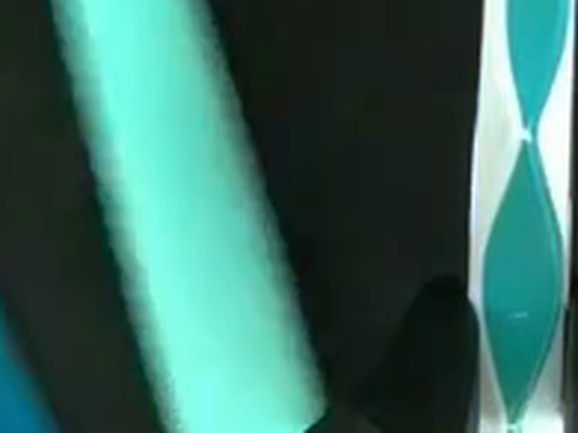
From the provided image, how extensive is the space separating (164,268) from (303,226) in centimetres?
1.9

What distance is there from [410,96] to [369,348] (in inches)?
1.49

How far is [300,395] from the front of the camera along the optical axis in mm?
136

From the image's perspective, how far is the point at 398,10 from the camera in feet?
0.398

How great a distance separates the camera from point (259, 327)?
0.131m

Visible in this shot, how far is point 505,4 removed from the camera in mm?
101

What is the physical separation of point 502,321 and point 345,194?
0.110 feet

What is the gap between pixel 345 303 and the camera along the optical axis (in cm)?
13.7

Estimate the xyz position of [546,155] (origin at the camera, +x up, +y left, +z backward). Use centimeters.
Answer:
(0.6, -2.7, -9.9)

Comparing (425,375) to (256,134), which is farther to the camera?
(256,134)

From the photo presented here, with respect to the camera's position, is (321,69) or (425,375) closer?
(425,375)

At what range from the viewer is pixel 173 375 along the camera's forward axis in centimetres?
13.1

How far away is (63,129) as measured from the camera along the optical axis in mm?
122

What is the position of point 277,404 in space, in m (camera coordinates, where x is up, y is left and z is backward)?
(-0.025, 0.001, -0.134)

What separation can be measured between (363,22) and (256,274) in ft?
0.117

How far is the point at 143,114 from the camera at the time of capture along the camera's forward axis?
11.7 centimetres

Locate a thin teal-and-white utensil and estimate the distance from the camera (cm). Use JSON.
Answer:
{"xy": [529, 63], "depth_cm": 9.9}
